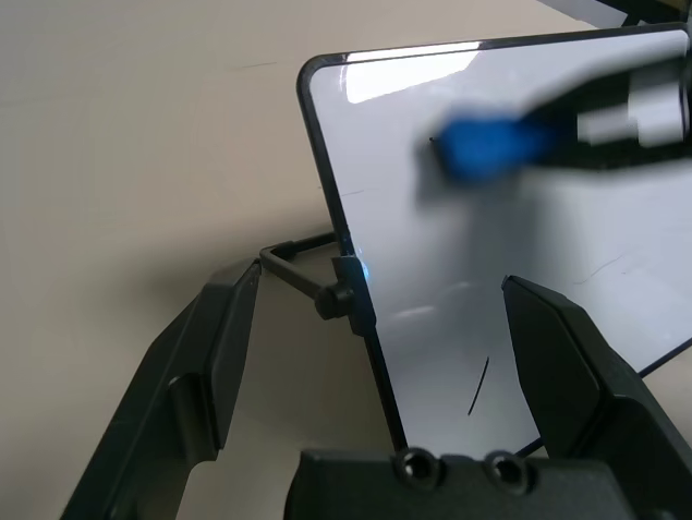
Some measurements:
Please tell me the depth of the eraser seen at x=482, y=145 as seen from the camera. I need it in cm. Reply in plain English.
In camera coordinates, the eraser seen at x=482, y=145 has a depth of 19.0 cm.
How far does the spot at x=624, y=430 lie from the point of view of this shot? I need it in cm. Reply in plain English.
The distance from the camera to the spot at x=624, y=430 is 7.8 cm.
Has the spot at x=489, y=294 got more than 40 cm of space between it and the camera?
No
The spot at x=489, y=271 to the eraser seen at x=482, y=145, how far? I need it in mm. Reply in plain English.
The real-world distance between the spot at x=489, y=271 and the eraser seen at x=482, y=145 is approximately 57 mm.
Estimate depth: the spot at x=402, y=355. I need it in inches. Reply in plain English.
The camera sees the spot at x=402, y=355 at a depth of 6.8 in.
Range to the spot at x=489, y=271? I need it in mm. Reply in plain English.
The spot at x=489, y=271 is at a depth of 198 mm.
